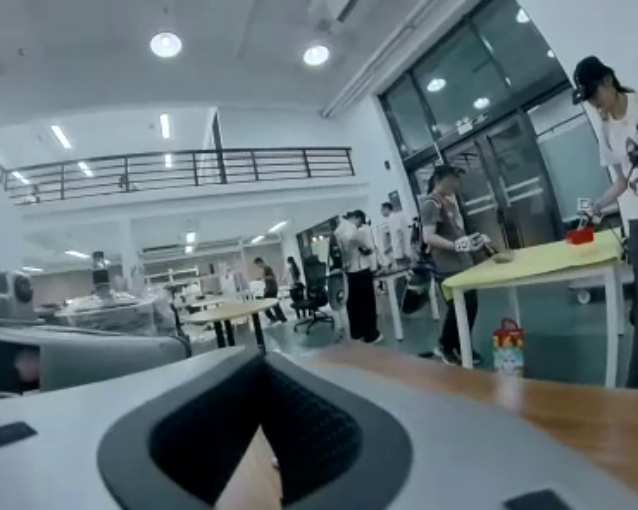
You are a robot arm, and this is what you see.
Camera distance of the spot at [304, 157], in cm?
536.0 cm

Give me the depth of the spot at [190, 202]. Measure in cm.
408.8 cm

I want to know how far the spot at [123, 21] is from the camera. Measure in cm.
250.9 cm

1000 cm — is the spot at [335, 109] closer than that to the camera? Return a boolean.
true

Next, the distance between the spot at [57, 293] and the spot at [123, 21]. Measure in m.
6.048 m

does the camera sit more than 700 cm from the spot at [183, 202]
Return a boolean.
false

